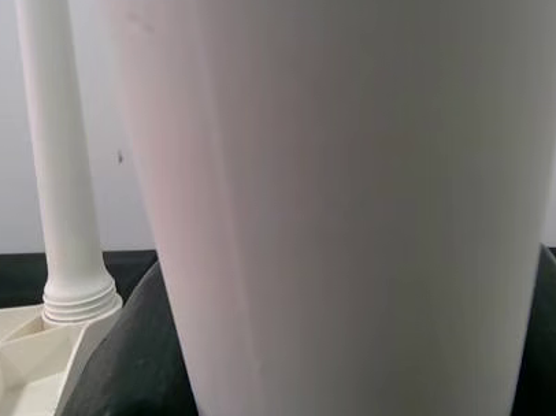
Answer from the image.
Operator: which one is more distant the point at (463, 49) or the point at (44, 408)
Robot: the point at (44, 408)
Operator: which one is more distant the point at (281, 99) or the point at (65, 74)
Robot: the point at (65, 74)
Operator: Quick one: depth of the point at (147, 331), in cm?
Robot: 6.4 cm
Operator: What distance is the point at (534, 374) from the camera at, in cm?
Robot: 6.1 cm
